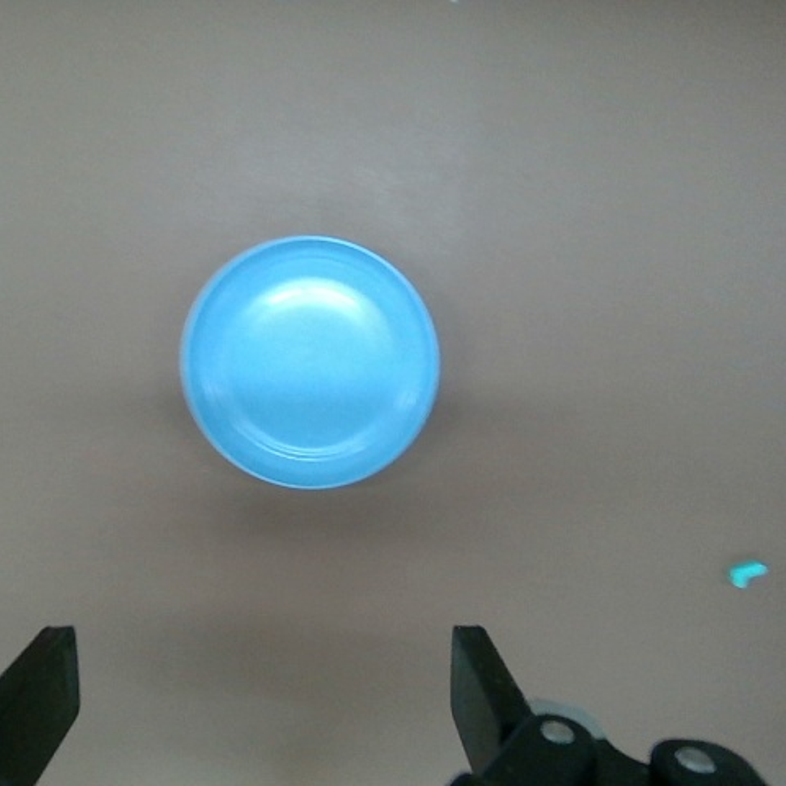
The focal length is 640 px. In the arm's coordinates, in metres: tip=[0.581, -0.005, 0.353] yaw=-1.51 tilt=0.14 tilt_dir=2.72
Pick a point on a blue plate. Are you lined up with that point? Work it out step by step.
Blue plate: pixel (310, 352)
Where the gripper would land: (322, 383)
Offset right in the picture ≈ -0.011 m
Offset up in the picture ≈ 0.025 m
Picture right, in the arm's axes = (cos(yaw), sin(yaw)) = (cos(-1.51), sin(-1.51)) = (0.061, -0.998)
Picture up, in the arm's axes = (-sin(yaw), cos(yaw)) = (0.998, 0.061)
Move = offset right · picture right + offset up · picture up = -0.011 · (0.061, -0.998) + 0.025 · (0.998, 0.061) = (0.024, 0.013) m
Goal = tip + move = (0.581, -0.005) + (0.024, 0.013) = (0.605, 0.008) m
Distance to move = √(0.024² + 0.013²) = 0.027 m
Lined up (within 0.02 m)? 0.027 ≥ 0.02, so no
